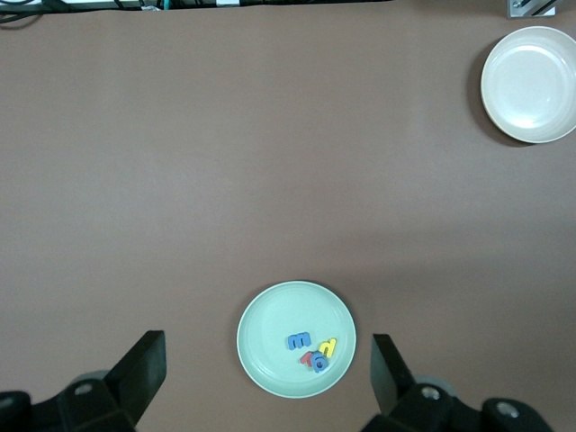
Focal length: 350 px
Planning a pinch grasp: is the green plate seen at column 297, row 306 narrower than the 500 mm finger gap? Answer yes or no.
yes
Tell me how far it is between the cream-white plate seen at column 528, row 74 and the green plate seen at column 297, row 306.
579 mm
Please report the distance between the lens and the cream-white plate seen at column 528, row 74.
613 mm
